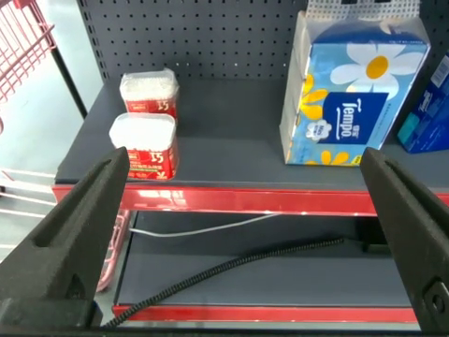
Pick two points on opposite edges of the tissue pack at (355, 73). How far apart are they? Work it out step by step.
Real span ≈ 21.8 cm
Edge pixels: (349, 166), (359, 19)
Span in pixels = √((359 - 349)² + (166 - 19)²) = 147 px
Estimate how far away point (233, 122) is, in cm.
58.8
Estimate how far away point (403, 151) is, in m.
0.54
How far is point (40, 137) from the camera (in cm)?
130.7
